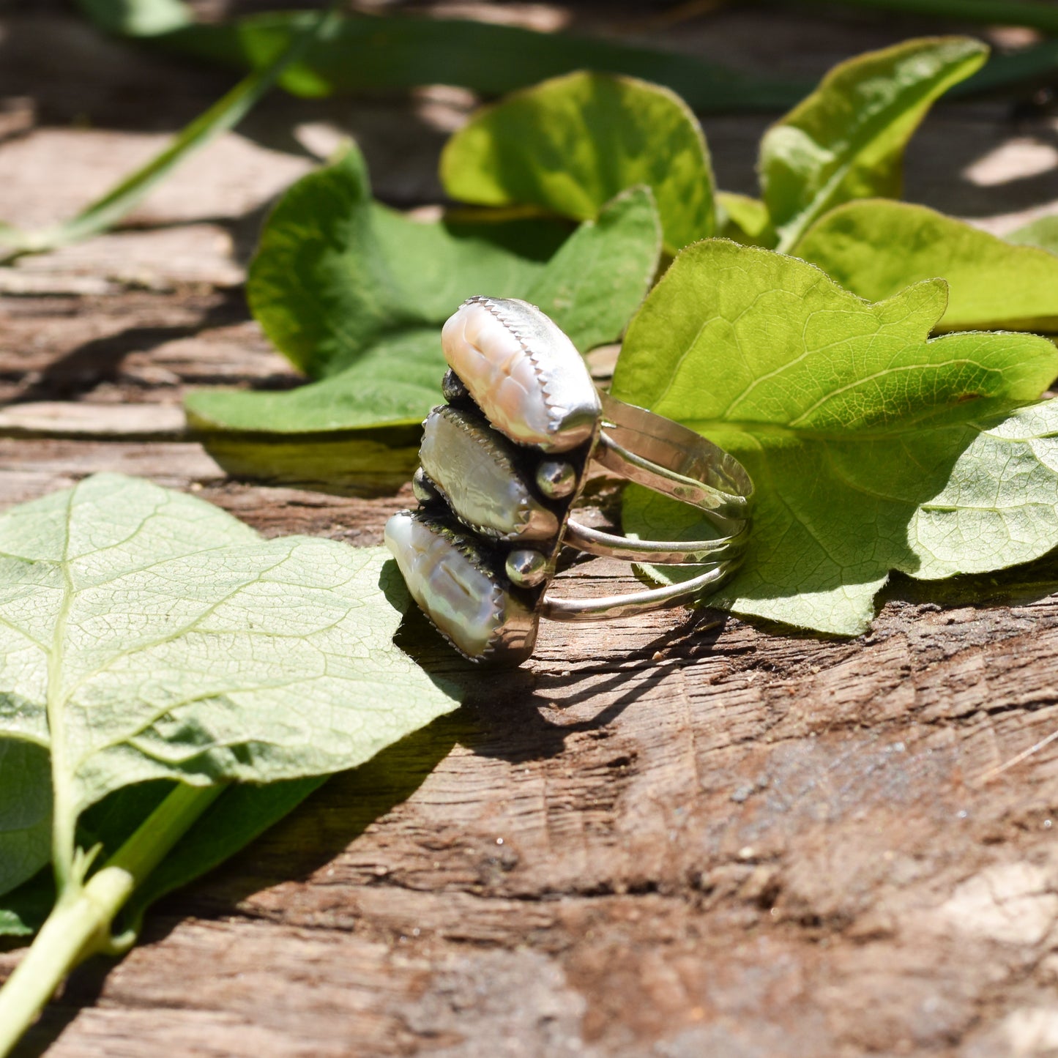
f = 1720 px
- Camera-wise, the white pearl at <522, 371> or the heart shaped leaf at <406, 312>, which is closer?
- The white pearl.
- Ignore everything else; how wide is the white pearl at <522, 371>?
- Around 0.9 cm across.
- check: width of the silver ring at <537, 487> < 5 cm? Answer yes or no.
- yes
- Let me know the depth of the silver ring at <537, 487>.
- About 13.7 cm from the camera.
